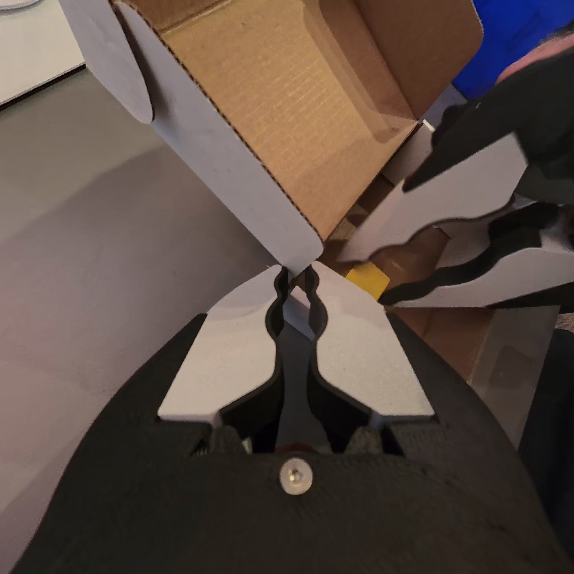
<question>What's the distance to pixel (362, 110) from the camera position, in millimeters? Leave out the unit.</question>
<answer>151</answer>
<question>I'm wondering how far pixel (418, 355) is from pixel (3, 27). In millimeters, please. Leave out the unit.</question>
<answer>283</answer>
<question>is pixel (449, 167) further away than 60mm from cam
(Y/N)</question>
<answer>Y</answer>
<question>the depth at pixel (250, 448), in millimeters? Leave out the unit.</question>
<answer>151</answer>
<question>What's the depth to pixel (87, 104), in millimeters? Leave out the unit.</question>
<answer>175</answer>
